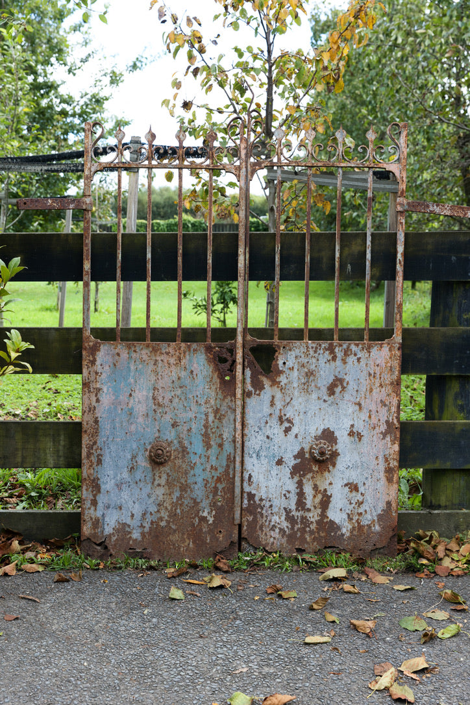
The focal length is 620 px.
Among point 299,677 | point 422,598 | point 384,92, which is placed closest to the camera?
point 299,677

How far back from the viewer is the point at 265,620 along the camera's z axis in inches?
115

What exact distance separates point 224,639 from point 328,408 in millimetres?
1388

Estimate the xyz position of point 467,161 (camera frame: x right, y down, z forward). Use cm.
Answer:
(332, -273, 881)

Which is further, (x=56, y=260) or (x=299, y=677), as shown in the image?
(x=56, y=260)

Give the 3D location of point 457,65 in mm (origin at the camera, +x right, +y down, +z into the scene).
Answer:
(3080, -3968, 8516)

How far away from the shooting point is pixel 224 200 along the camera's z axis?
5422 millimetres

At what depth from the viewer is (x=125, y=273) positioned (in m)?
3.70

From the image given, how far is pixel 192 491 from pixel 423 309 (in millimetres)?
14305

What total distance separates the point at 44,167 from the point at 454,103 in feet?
23.1

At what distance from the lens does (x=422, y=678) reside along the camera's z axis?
249 cm

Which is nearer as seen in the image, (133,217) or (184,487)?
(184,487)

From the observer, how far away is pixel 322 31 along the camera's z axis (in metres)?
20.5

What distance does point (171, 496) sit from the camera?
3.55 meters

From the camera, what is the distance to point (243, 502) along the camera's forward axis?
3574 millimetres

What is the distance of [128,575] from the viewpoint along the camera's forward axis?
11.1 ft

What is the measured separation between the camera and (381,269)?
3695 mm

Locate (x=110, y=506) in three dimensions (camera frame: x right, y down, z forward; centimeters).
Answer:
(-72, 88, 355)

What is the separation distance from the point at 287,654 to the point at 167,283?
23173mm

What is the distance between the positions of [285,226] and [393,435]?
2.68 metres

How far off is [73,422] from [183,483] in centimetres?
77

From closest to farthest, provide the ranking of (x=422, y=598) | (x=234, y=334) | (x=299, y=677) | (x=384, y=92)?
(x=299, y=677)
(x=422, y=598)
(x=234, y=334)
(x=384, y=92)

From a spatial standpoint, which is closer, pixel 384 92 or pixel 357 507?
pixel 357 507
